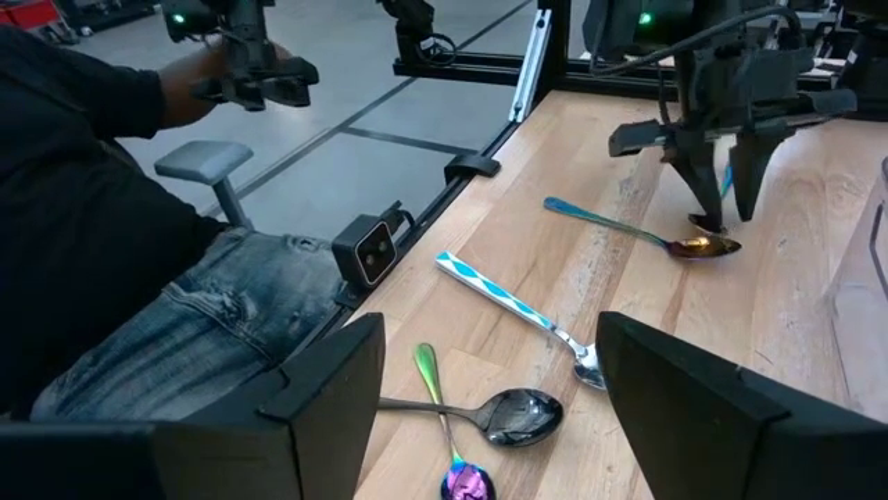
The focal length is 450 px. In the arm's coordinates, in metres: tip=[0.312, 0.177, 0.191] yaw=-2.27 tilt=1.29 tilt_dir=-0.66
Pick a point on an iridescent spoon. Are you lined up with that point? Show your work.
Iridescent spoon: pixel (466, 477)
Where the gripper would land if lowered straight down: below the picture
Error right in the picture ≈ -0.022 m
Error up in the picture ≈ 0.051 m
Picture right, in the arm's axes = (cos(yaw), sin(yaw)) = (cos(-2.27), sin(-2.27)) = (-0.644, -0.765)
Picture up, in the arm's axes = (-sin(yaw), cos(yaw)) = (0.765, -0.644)
Move = error right * picture right + error up * picture up = -0.022 * (-0.644, -0.765) + 0.051 * (0.765, -0.644) = (0.053, -0.016) m
New position = tip + move = (0.312, 0.177) + (0.053, -0.016) = (0.365, 0.161) m
Distance to move = sqrt(0.053^2 + (-0.016)^2) = 0.055 m
Lined up (within 0.02 m)? 0.055 >= 0.02, so no
